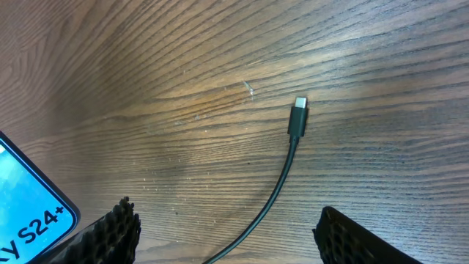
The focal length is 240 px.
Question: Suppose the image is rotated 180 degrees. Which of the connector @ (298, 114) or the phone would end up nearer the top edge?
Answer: the phone

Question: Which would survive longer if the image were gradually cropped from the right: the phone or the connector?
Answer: the phone

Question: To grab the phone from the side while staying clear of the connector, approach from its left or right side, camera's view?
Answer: left

